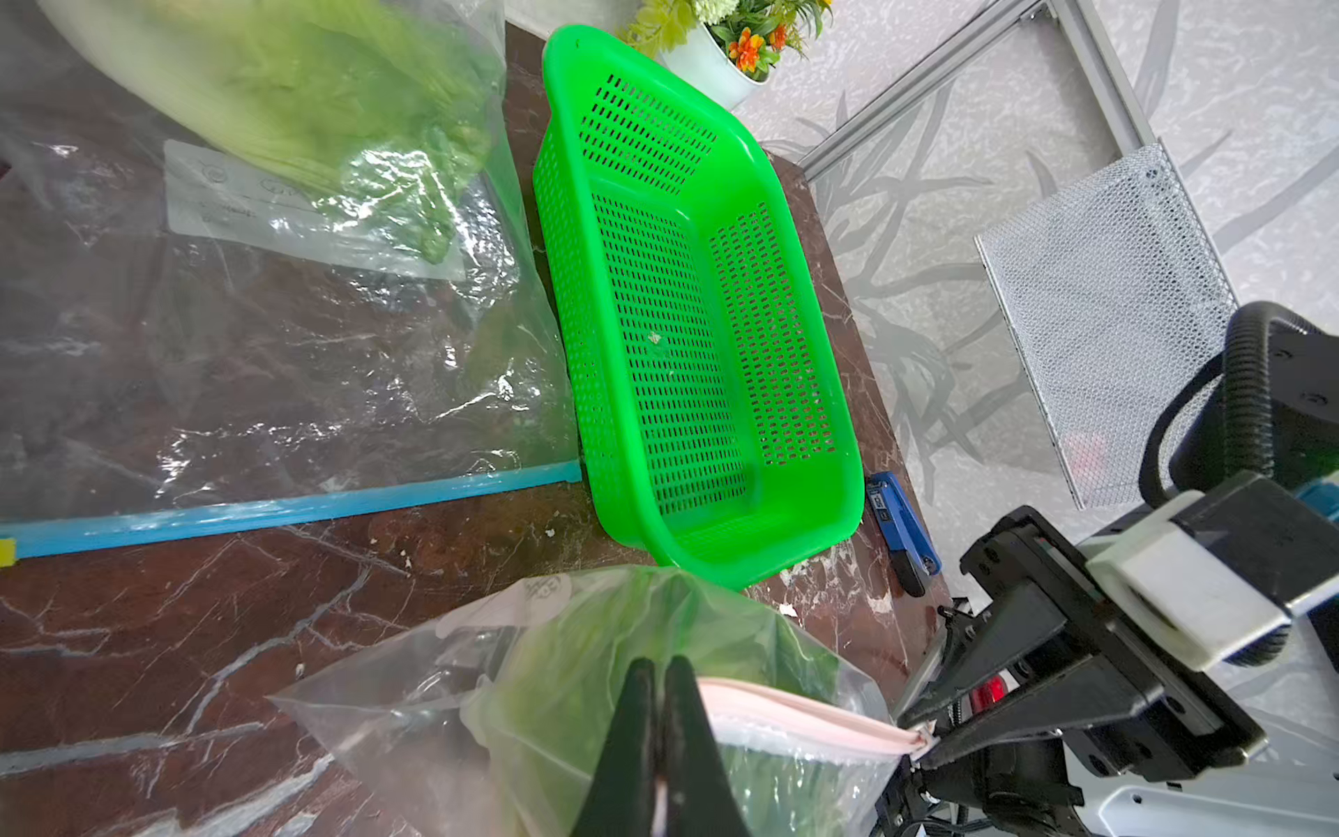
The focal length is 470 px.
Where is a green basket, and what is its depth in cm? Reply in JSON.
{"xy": [713, 420], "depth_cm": 45.1}
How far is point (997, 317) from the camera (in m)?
0.692
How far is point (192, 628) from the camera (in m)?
0.194
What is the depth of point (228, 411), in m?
0.220
